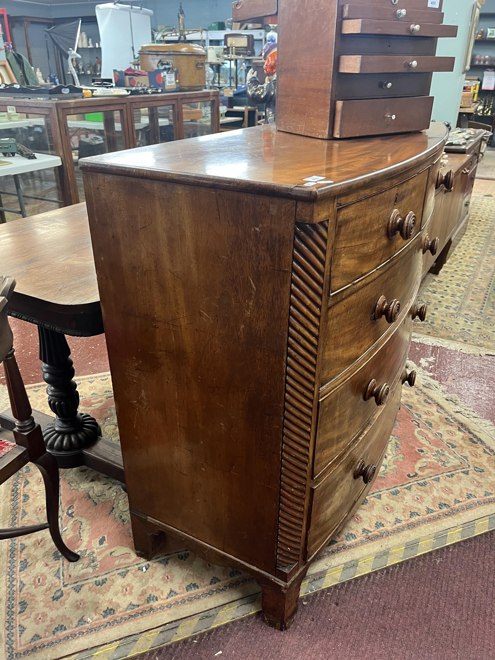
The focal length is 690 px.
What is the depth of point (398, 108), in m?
1.98
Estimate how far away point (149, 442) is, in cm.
184.2
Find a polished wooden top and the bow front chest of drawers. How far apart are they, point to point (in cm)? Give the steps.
Polished wooden top: at (274, 161), depth: about 156.4 cm
Bow front chest of drawers: at (258, 333), depth: about 151.5 cm
Gap in the image plane: about 39.1 cm
Depth gap = 156.4 - 151.5 = 4.9 cm
Straight-line distance = sqrt(gap in the image plane^2 + depth gap^2) = sqrt(39.1^2 + 4.9^2) = 39.4 cm
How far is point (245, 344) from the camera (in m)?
1.54
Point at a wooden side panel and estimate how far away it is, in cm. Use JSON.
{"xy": [197, 352], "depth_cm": 162.4}
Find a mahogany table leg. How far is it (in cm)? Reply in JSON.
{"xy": [64, 402], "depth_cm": 232.9}
